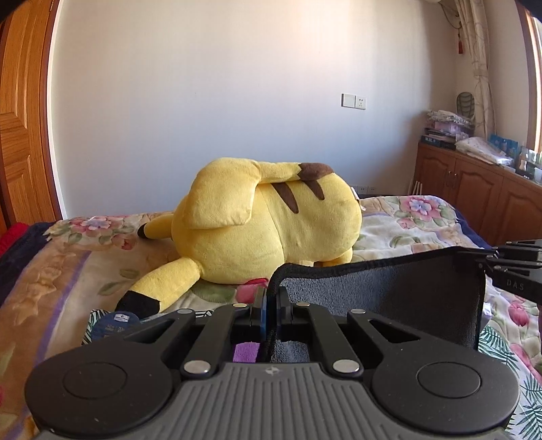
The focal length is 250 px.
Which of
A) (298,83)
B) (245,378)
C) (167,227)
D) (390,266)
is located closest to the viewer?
(245,378)

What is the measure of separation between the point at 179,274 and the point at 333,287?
28.0 cm

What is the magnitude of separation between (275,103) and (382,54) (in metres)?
0.792

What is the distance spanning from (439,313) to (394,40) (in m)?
1.754

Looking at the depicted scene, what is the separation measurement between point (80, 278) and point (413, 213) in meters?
0.940

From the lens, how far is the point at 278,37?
1.057 meters

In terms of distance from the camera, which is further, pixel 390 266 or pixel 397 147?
pixel 397 147

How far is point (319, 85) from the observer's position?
122.4 centimetres

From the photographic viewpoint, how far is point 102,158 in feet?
3.766

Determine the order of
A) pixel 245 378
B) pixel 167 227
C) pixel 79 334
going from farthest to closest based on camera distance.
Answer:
pixel 167 227 → pixel 79 334 → pixel 245 378

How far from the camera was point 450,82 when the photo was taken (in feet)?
4.226

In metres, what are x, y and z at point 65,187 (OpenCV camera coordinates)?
(-1.295, -0.295, 1.147)

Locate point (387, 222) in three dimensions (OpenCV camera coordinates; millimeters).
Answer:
(341, -37, 707)

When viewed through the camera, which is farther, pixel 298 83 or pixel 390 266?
pixel 298 83

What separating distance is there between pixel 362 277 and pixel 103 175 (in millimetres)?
1515

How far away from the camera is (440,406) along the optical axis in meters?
0.038

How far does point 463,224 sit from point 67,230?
1246 mm

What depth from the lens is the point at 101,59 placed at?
0.880 meters

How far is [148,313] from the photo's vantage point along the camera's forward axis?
32.3cm

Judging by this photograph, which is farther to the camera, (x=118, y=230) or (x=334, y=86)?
(x=334, y=86)

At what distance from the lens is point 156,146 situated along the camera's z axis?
120.5 centimetres

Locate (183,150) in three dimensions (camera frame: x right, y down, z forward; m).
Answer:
(-0.491, -0.455, 1.251)

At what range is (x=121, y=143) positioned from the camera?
1.142 metres
